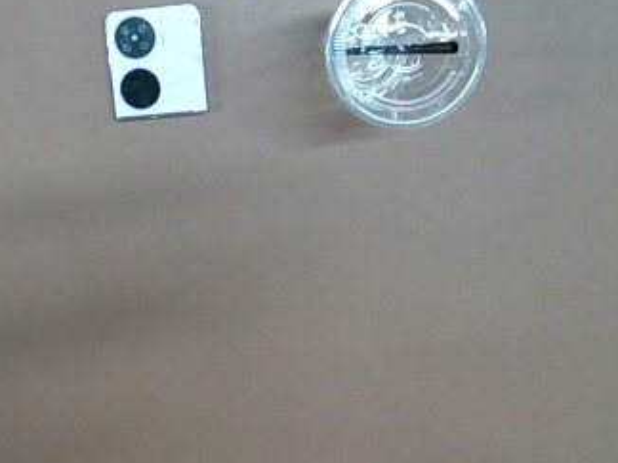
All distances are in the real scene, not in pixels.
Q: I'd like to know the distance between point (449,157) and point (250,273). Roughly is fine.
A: 189 millimetres
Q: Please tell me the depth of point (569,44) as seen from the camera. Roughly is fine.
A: 612 millimetres
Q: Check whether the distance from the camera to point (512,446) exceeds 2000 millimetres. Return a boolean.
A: False
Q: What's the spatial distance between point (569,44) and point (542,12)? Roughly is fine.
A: 34 millimetres
